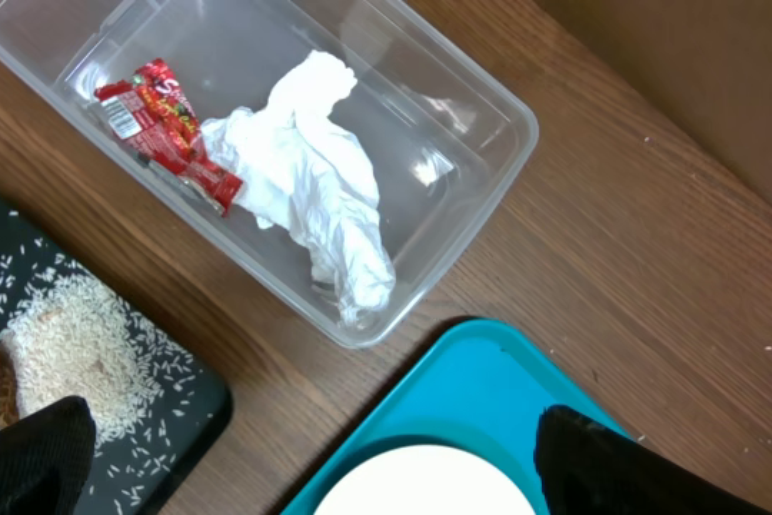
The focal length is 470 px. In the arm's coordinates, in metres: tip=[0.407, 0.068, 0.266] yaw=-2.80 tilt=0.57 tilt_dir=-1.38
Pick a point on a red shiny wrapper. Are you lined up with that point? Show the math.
Red shiny wrapper: pixel (146, 106)
Where the gripper would land: (280, 340)
Offset right in the image ~ -0.103 m
Offset up in the image ~ 0.170 m
Image right, in the arm's axes = (cos(yaw), sin(yaw)) = (cos(-2.80), sin(-2.80)) = (-0.942, -0.335)
Image up, in the arm's axes = (-sin(yaw), cos(yaw)) = (0.335, -0.942)
Move = offset right * image right + offset up * image up = -0.103 * (-0.942, -0.335) + 0.170 * (0.335, -0.942) = (0.154, -0.126) m
New position = tip + move = (0.407, 0.068) + (0.154, -0.126) = (0.561, -0.058) m
Distance to move = sqrt(0.154**2 + (-0.126)**2) = 0.199 m
Lined up (within 0.02 m)? 0.199 >= 0.02, so no
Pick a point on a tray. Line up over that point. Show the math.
Tray: pixel (469, 401)
Where the gripper would land: (280, 340)
Offset right in the image ~ 0.152 m
Offset up in the image ~ -0.048 m
Image right, in the arm's axes = (cos(yaw), sin(yaw)) = (cos(-2.80), sin(-2.80)) = (-0.942, -0.335)
Image up, in the arm's axes = (-sin(yaw), cos(yaw)) = (0.335, -0.942)
Move = offset right * image right + offset up * image up = 0.152 * (-0.942, -0.335) + (-0.048) * (0.335, -0.942) = (-0.159, -0.006) m
New position = tip + move = (0.407, 0.068) + (-0.159, -0.006) = (0.248, 0.062) m
Distance to move = sqrt((-0.159)**2 + (-0.006)**2) = 0.159 m
Lined up before moving (within 0.02 m)? 0.159 >= 0.02, so no
